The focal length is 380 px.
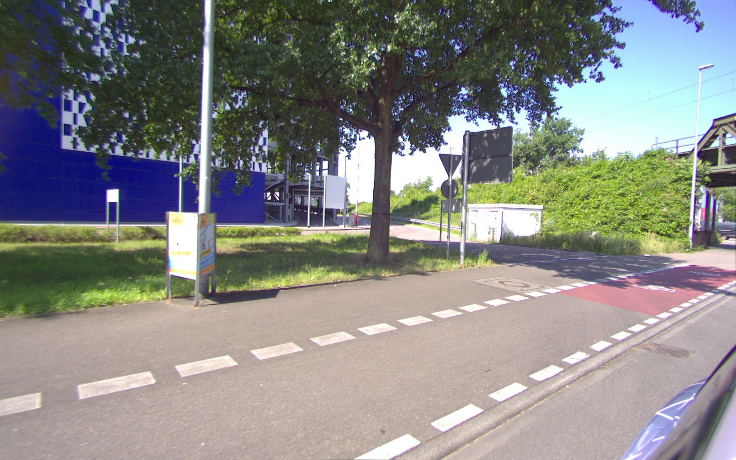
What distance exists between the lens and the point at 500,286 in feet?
26.0

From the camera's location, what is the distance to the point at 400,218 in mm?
53391

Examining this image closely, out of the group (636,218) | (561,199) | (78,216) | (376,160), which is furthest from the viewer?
(561,199)

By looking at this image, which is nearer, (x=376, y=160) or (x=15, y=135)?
(x=376, y=160)

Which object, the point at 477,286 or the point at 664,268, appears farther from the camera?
the point at 664,268

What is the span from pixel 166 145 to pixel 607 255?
18.2m

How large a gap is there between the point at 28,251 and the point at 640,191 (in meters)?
31.5

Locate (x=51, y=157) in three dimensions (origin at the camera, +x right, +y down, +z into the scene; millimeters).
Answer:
(-19903, -4187, 24355)

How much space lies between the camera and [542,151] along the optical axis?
69.1 m

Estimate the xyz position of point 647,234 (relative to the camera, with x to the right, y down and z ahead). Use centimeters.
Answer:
(1646, 51, 2202)

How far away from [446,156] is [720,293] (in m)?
7.32

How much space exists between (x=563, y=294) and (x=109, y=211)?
2901 cm

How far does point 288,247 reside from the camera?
631 inches

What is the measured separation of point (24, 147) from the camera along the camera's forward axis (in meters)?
23.4

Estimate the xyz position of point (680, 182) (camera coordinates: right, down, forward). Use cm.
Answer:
(2016, -262, 2419)

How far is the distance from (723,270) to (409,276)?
12732 mm

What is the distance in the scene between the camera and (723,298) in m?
8.42

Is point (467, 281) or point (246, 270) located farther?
point (246, 270)

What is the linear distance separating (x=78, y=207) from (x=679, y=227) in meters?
37.3

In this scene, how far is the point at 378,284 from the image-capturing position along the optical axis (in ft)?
24.6

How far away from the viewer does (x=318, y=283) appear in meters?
7.21

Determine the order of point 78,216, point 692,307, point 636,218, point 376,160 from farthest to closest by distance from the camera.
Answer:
point 78,216 > point 636,218 > point 376,160 > point 692,307

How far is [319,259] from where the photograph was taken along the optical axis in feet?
39.5
